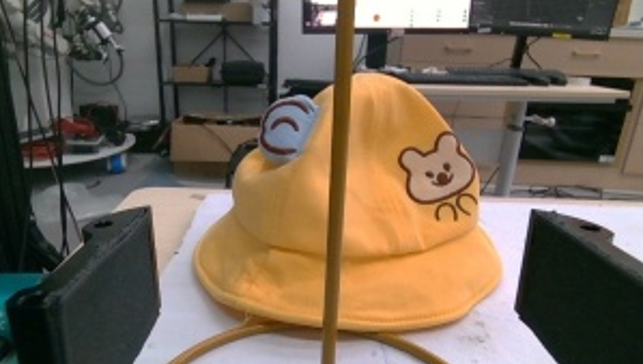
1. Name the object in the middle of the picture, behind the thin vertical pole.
A yellow bucket hat
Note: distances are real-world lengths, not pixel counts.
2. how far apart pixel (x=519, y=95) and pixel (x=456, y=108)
It comes to 1.16 meters.
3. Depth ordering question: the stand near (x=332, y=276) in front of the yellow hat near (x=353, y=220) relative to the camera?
Yes
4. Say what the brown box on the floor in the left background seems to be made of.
It seems to be made of cardboard.
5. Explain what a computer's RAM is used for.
RAM temporarily holds the data and programs that the computer is currently using.
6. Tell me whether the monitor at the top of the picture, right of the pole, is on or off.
The monitor is on, with its screen lit up.
